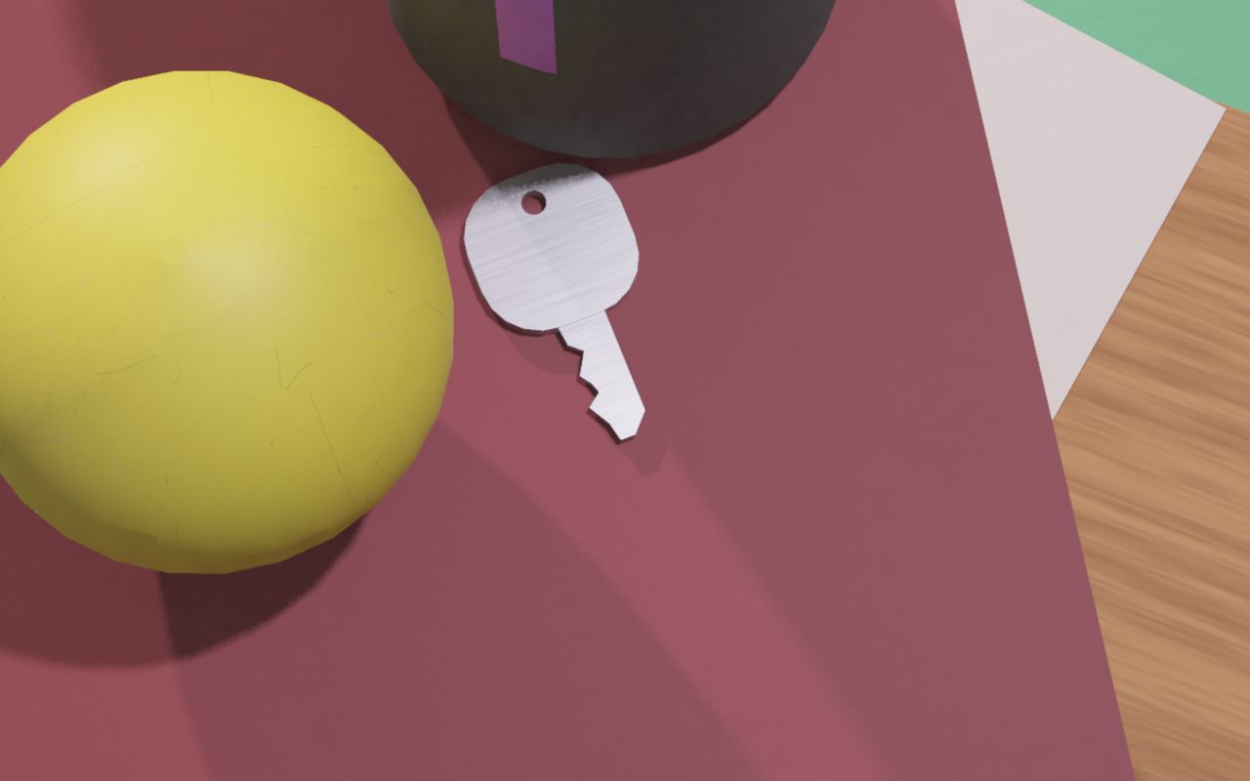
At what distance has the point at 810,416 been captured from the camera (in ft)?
1.856

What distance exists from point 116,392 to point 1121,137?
2.397 ft

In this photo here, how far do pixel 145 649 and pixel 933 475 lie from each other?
0.405ft

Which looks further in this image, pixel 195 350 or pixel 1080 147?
pixel 1080 147

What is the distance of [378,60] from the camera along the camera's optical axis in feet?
1.903

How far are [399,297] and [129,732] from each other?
0.292ft

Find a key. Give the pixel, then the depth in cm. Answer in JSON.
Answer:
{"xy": [562, 272], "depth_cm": 56.8}

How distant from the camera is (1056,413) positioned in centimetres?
116.3

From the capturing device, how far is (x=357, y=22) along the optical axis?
582 mm

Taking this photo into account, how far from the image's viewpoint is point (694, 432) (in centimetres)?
56.5

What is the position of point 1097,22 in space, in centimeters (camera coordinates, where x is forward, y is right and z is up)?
(200.8, 25.9, 20.2)

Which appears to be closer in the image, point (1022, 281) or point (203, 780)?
point (203, 780)

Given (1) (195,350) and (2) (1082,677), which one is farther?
(2) (1082,677)

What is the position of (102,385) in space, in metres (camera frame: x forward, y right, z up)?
(0.497, -0.071, 0.001)

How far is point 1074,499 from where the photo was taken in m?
1.156

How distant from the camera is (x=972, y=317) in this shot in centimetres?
57.0

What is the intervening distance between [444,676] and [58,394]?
0.086 metres

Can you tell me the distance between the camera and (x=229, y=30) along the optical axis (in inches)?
22.89
